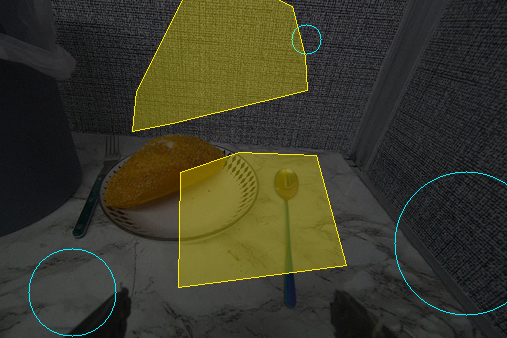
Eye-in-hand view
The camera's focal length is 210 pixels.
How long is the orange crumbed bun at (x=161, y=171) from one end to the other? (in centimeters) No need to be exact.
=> 14 centimeters
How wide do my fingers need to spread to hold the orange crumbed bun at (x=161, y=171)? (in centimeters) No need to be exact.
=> 8 centimeters
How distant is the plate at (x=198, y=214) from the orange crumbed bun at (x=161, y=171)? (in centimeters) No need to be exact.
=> 8 centimeters
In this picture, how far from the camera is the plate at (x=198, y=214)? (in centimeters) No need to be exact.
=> 29 centimeters
